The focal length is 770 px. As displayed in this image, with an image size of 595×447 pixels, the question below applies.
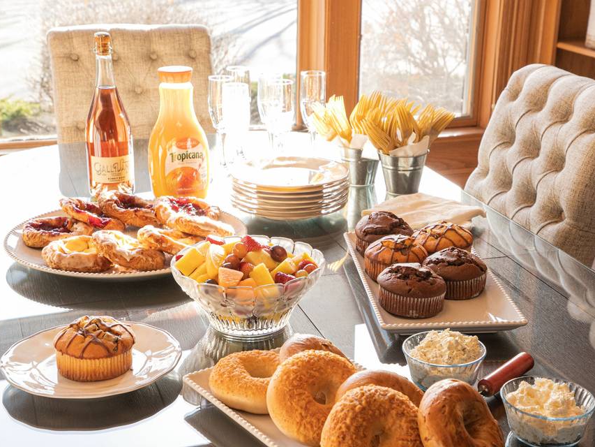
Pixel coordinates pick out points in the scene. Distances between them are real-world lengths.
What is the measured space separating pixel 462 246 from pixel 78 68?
1.51 metres

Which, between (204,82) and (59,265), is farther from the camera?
(204,82)

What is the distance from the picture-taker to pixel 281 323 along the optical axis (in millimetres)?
1042

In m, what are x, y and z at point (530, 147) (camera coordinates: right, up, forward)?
(0.59, 0.19, 1.94)

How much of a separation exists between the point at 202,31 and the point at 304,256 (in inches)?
60.7

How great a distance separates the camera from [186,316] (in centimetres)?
111

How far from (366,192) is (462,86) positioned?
1.99 m

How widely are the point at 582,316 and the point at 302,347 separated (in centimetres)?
48

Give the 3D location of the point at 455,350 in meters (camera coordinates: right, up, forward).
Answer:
(0.19, -0.15, 0.91)

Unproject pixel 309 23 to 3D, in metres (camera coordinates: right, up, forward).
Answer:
(0.05, 0.83, 3.19)

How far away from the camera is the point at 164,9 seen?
3040 mm

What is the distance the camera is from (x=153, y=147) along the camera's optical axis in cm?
153

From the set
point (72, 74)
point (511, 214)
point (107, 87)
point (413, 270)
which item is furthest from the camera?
point (72, 74)

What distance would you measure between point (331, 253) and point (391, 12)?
217 centimetres

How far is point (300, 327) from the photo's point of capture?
108 cm

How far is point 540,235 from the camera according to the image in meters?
1.77

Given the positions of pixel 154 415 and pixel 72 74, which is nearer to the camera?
pixel 154 415

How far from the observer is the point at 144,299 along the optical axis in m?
1.16

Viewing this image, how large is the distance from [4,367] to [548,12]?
2989mm

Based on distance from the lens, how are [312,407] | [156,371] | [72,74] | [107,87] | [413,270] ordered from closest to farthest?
[312,407] → [156,371] → [413,270] → [107,87] → [72,74]

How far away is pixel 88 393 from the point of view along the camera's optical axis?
0.87 meters

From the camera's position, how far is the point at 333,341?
40.9 inches
